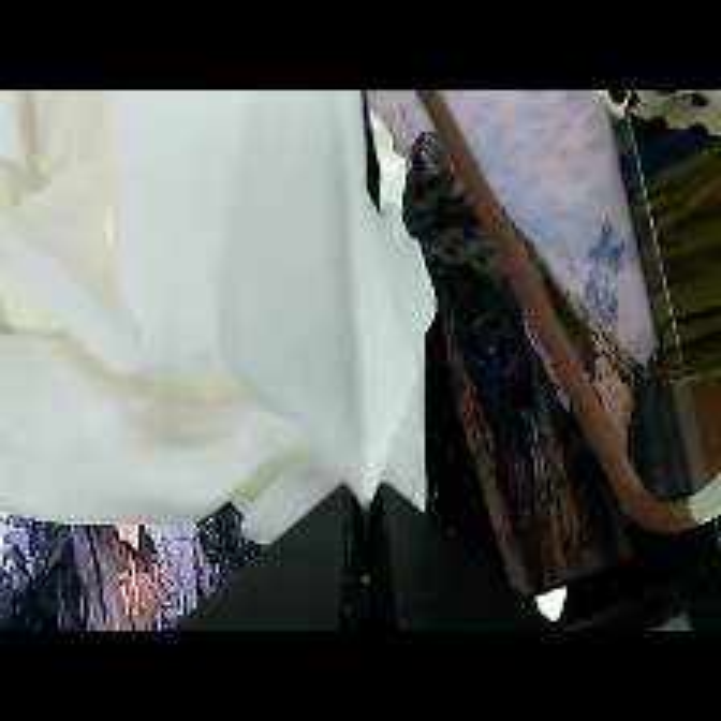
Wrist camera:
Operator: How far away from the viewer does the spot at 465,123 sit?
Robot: 823 millimeters
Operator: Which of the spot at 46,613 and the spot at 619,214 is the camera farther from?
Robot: The spot at 619,214
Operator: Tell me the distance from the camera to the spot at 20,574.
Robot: 399 millimeters
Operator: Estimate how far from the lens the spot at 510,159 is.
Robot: 874 millimeters
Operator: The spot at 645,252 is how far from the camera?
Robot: 1090 millimeters
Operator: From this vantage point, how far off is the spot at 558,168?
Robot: 954 millimeters
